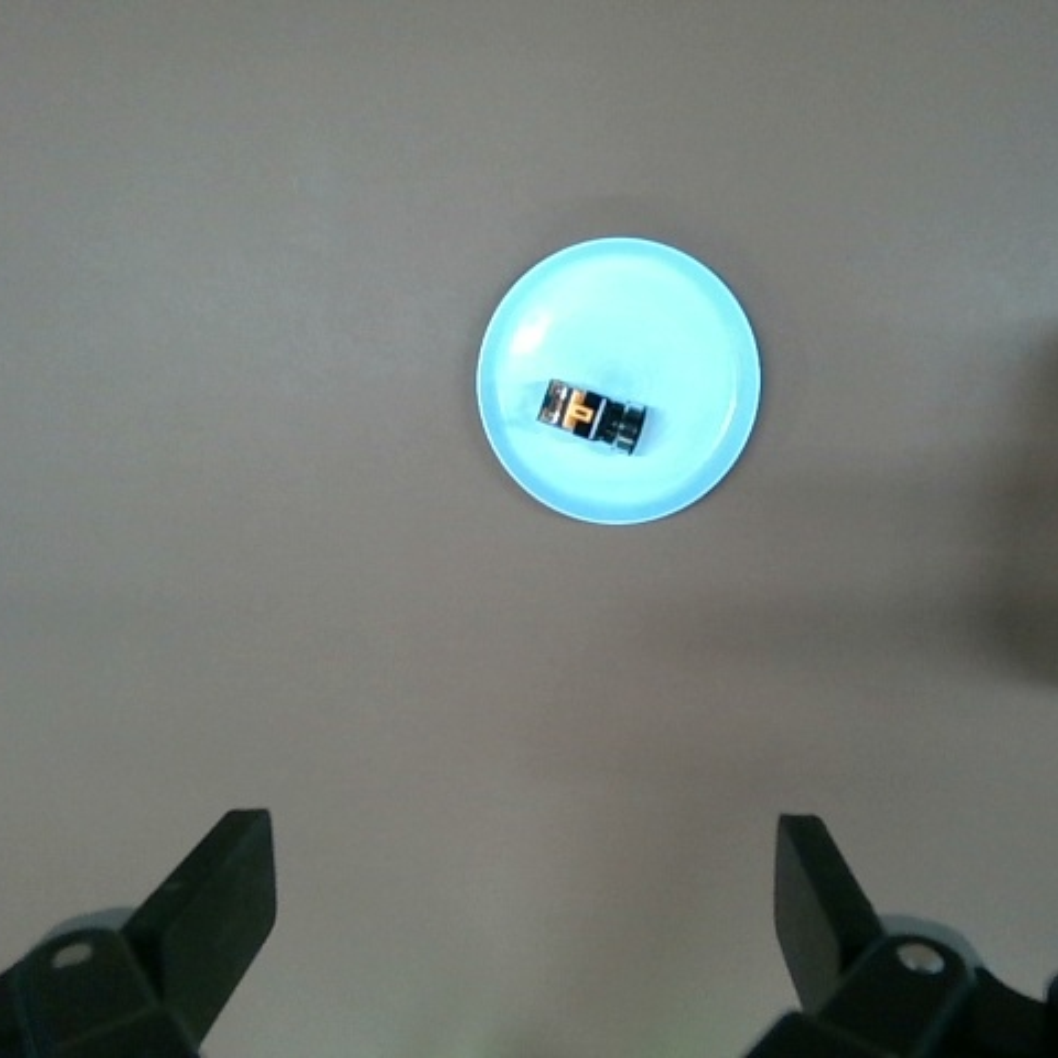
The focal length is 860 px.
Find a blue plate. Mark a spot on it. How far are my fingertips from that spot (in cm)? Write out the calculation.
Where the fingertips would meet: at (524, 861), depth ≈ 16.4 cm
Blue plate: at (618, 318), depth ≈ 57.0 cm
Forward = object depth - fingertip depth = 57.0 - 16.4 = 40.6 cm
Right of the fingertips ≈ 3.7 cm
Down from the fingertips ≈ -20.9 cm
Distance = √(forward² + right² + down²) = √(40.6² + 3.7² + (-20.9)²) = 45.8 cm
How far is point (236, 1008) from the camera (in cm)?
68.0
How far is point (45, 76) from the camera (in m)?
0.564
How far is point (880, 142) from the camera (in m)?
0.547
